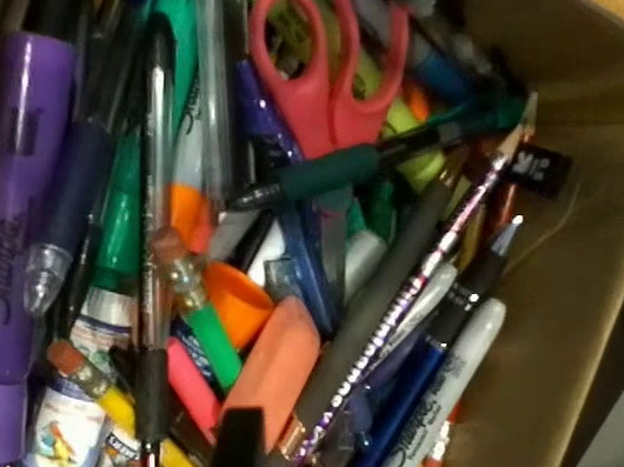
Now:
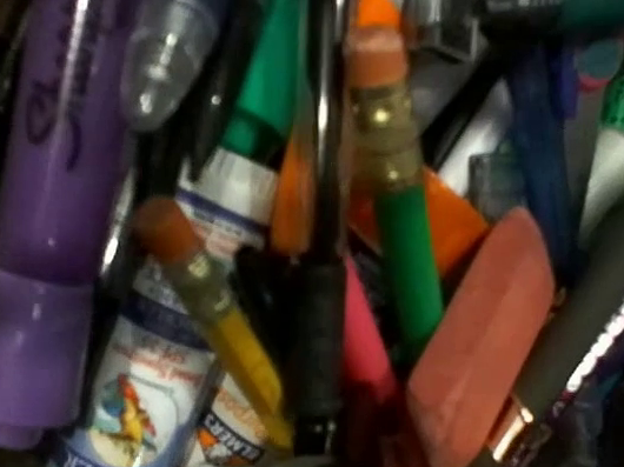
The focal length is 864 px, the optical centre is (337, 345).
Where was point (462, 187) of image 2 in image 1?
[261, 281]
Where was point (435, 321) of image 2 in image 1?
[236, 375]
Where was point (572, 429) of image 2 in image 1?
[338, 430]
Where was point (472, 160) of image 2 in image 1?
[266, 264]
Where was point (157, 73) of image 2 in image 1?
[40, 288]
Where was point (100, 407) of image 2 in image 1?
[40, 441]
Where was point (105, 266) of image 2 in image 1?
[32, 366]
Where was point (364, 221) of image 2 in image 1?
[184, 323]
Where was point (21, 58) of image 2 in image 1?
out of view
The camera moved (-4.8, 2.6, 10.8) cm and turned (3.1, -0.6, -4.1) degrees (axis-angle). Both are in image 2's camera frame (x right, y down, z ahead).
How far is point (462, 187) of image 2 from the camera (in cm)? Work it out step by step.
Same point in image 1: (261, 281)
Lens distortion: small
With the camera's turn undone = (261, 281) rotated by (-3.1, 0.6, 4.1) degrees = (273, 323)
Parallax in x = 273 - 462 = -189 px
Pixels from centre = 273 - 337 = -64 px
Depth = (focal length × move right - pixels from centre × move ahead) / parallax = (864 × (-4.8) - (-64) × 10.8) / (-189) = (-4147.2 - (-691.2)) / (-189) = -3456 / (-189) = 18.3 cm
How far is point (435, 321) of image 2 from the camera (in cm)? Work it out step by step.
Same point in image 1: (236, 375)
Lens distortion: small
With the camera's turn undone = (236, 375) rotated by (-3.1, 0.6, 4.1) degrees = (241, 415)
Parallax in x = 241 - 435 = -194 px
Pixels from centre = 241 - 337 = -96 px
Depth = (focal length × move right - pixels from centre × move ahead) / parallax = (864 × (-4.8) - (-96) × 10.8) / (-194) = (-4147.2 - (-1036.8)) / (-194) = -3110.4 / (-194) = 16.0 cm
